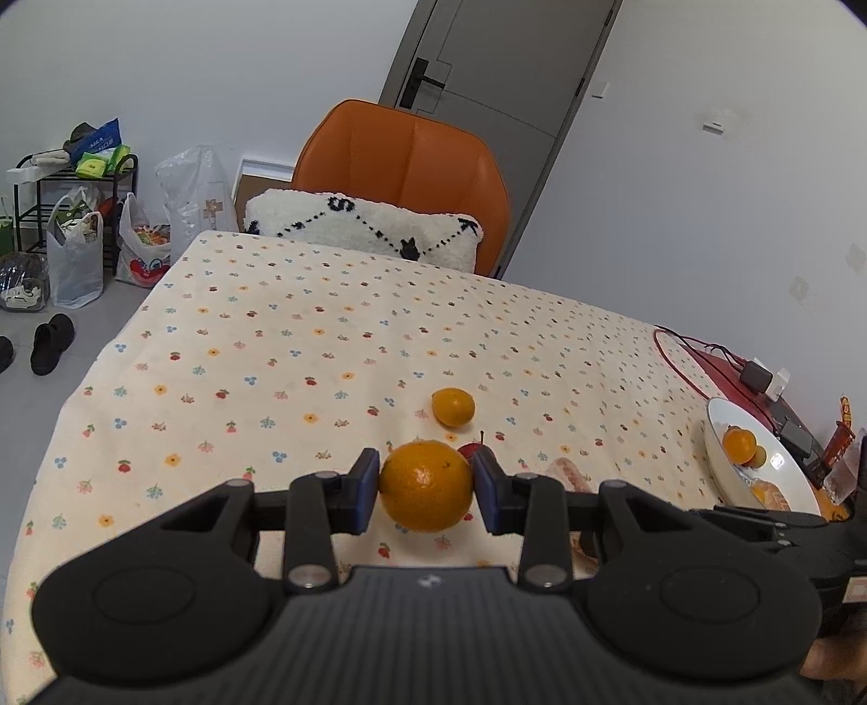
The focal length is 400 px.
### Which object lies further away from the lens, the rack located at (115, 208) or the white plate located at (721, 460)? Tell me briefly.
It's the rack.

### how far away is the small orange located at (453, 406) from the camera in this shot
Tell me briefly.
It's 24.3 centimetres away.

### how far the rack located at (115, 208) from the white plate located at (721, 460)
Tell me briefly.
It comes to 191.9 centimetres.

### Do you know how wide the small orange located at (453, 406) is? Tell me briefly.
2.7 centimetres, roughly.

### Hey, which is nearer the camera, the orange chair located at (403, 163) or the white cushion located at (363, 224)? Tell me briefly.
Going with the white cushion.

